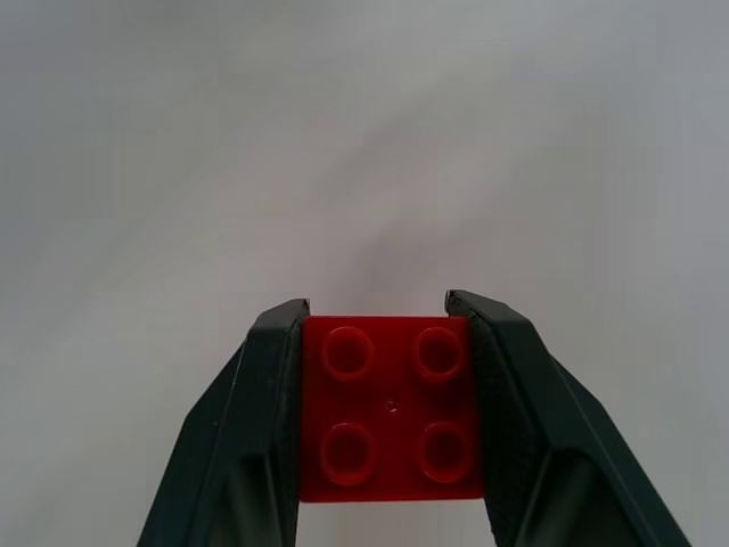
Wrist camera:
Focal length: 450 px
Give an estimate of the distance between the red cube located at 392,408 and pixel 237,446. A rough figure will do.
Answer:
3 centimetres
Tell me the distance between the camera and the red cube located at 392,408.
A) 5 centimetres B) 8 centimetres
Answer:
B
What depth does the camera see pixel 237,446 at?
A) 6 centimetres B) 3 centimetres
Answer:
A
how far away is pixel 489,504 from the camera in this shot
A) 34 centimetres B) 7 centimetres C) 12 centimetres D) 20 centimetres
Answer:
B
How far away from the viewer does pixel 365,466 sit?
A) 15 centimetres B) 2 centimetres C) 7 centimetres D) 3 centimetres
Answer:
C
